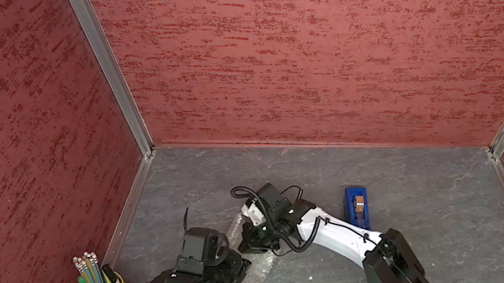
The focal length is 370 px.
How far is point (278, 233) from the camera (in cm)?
77.6
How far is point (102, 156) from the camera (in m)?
1.004
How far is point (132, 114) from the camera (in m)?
1.141
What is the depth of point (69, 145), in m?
0.865
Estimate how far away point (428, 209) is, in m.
1.083
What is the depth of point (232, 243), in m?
0.967
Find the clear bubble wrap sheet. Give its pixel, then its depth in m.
(260, 264), 0.936 m
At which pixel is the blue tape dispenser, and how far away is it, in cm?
(357, 208), 100.4 cm
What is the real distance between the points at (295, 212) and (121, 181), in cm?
63.4
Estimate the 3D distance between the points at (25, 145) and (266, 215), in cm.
50.1
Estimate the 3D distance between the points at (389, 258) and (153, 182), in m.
0.798
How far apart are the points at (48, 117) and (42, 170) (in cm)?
11.7
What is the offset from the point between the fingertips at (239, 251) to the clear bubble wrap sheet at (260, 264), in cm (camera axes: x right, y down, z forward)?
5.9, 2.5, -3.2
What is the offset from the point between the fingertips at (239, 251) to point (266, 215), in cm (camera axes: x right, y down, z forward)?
8.7, -11.0, -14.6
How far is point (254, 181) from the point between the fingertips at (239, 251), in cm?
25.6
